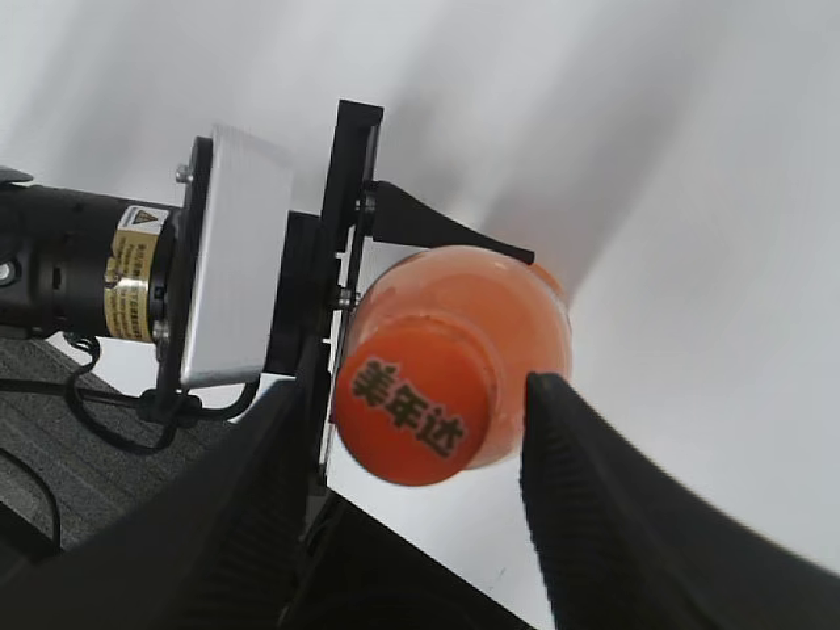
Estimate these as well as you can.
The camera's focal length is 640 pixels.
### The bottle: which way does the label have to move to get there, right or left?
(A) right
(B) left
(A)

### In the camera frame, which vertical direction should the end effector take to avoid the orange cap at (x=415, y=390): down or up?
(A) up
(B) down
(B)

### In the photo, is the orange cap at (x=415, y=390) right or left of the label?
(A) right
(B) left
(A)

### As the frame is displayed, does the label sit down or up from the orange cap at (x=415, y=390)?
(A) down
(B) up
(B)

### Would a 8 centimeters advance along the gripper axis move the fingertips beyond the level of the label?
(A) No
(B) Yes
(A)

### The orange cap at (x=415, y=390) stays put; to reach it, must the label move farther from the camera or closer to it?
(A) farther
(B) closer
(B)

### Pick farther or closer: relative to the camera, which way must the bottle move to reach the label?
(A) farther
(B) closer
(A)

